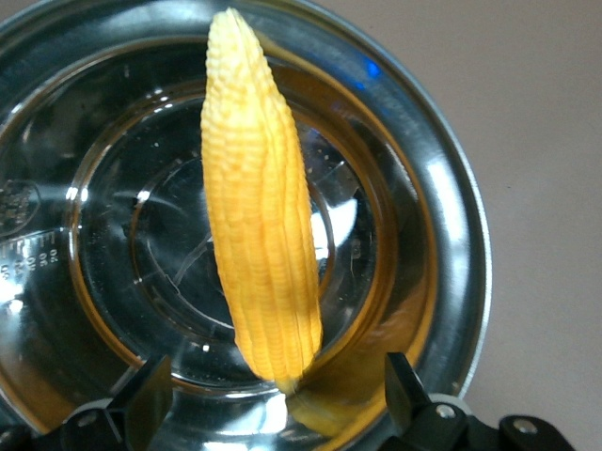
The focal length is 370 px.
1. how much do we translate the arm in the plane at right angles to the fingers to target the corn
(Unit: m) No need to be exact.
left: 0.01 m, up: 0.08 m
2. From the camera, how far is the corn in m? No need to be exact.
0.15 m
